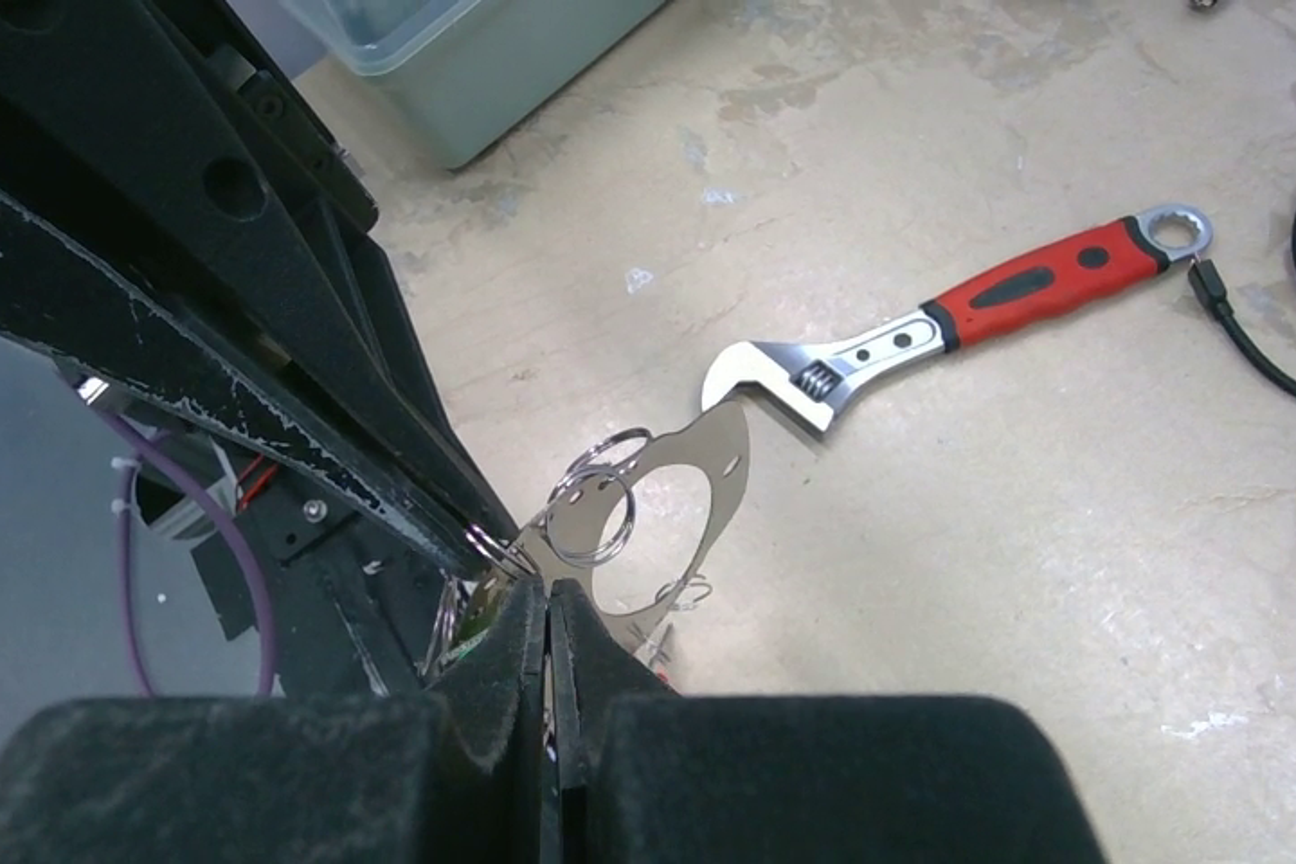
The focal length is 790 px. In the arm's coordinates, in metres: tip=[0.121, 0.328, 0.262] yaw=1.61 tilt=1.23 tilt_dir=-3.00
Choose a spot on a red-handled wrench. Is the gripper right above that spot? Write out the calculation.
Red-handled wrench: pixel (1082, 269)
Going straight down, the gripper lands at: (701, 697)
Error right in the picture ≈ 0.200 m
Error up in the picture ≈ 0.190 m
Picture right, in the arm's axes = (cos(yaw), sin(yaw)) = (cos(1.61), sin(1.61)) = (-0.039, 0.999)
Picture up, in the arm's axes = (-sin(yaw), cos(yaw)) = (-0.999, -0.039)
Move = error right × picture right + error up × picture up = 0.200 × (-0.039, 0.999) + 0.190 × (-0.999, -0.039) = (-0.198, 0.192) m
Target = tip + move = (0.121, 0.328) + (-0.198, 0.192) = (-0.077, 0.520) m
Length of the move = √((-0.198)² + 0.192²) = 0.276 m
Lined up (within 0.02 m)? 0.276 ≥ 0.02, so no
